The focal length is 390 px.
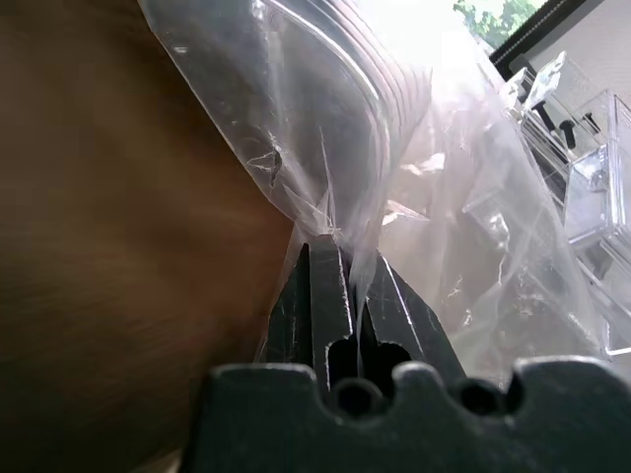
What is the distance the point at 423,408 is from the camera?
5.4 centimetres

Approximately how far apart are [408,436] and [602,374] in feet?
0.10

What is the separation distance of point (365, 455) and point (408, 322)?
0.089ft

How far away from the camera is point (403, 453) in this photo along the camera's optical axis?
47mm

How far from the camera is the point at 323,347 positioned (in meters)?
0.06

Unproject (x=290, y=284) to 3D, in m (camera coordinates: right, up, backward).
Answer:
(-0.004, -0.009, -0.077)

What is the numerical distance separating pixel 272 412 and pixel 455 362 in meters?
0.03

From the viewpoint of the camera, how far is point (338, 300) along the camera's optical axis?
0.233 feet

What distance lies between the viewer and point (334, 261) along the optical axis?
80 mm

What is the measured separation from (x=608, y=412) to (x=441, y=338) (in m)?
0.02

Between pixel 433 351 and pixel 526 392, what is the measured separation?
0.049 feet

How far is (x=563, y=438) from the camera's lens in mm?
48

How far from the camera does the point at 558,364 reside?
0.06 metres

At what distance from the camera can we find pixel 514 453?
0.05 meters

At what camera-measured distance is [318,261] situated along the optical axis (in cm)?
8.0

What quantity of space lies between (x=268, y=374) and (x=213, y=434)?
0.01 meters

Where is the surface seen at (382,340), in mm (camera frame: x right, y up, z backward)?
(12, -17, -66)

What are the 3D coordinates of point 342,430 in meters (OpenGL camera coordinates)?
(0.004, -0.025, -0.051)
